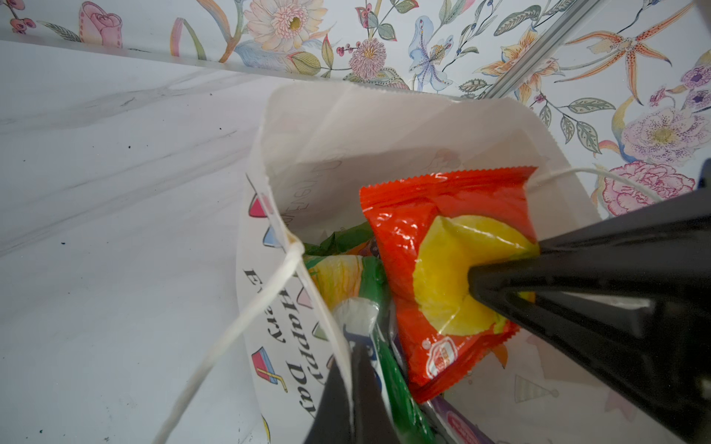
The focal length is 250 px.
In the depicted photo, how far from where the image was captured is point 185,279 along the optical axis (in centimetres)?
28.0

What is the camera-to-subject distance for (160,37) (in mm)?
396

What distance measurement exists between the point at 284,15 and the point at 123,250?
417mm

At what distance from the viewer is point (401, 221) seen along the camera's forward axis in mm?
103

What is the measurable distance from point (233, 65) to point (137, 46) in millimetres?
141

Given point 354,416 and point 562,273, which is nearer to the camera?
point 354,416

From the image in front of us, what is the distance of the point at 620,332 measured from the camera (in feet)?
0.319

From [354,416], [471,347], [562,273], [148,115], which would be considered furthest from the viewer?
[148,115]

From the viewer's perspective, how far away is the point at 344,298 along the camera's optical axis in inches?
4.71

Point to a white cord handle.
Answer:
[250,319]

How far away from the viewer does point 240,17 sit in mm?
412

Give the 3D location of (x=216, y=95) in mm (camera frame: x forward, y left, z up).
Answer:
(399, 217, 180)

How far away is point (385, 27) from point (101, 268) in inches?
23.19

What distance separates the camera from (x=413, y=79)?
658 mm

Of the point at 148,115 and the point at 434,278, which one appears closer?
the point at 434,278

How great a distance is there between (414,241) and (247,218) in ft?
0.243

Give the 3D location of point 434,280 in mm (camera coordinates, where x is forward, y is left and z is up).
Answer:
(108, -36, -26)

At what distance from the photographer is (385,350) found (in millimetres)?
113
